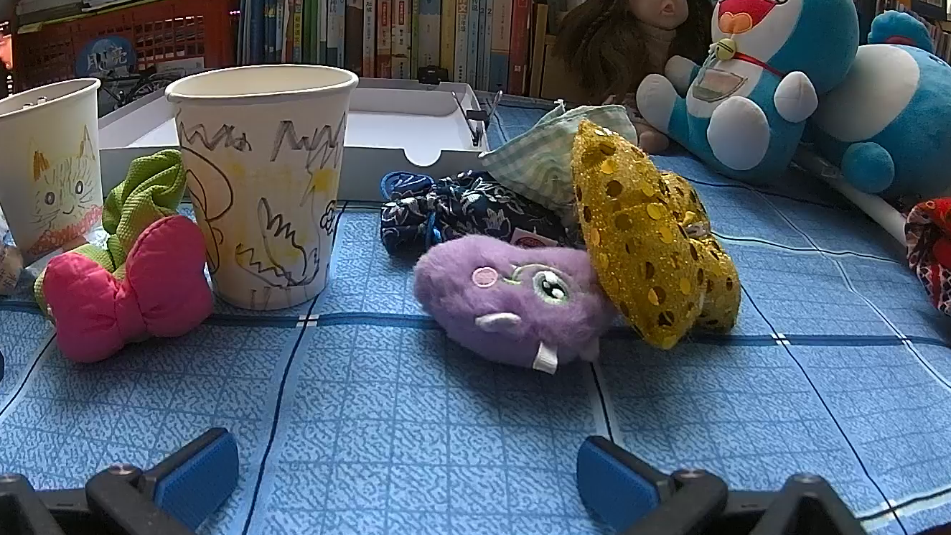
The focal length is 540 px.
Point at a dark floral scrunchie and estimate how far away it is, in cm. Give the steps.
Pixel: (454, 214)
Edge pixels: (382, 213), (544, 206)
Size in pixels = sqrt((544 - 382)^2 + (213 - 206)^2) = 162 px
Real size: about 7.8 cm
Depth = focal length * real size / size in pixels = 540 * 7.8 / 162 = 26.0 cm
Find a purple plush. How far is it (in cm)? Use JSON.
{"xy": [512, 307], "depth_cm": 17.2}
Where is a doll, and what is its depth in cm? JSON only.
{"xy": [634, 34], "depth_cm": 48.5}
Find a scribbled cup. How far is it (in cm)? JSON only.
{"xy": [268, 185], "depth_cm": 18.5}
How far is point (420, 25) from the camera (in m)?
0.618
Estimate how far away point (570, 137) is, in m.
0.213
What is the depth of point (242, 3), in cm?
56.6
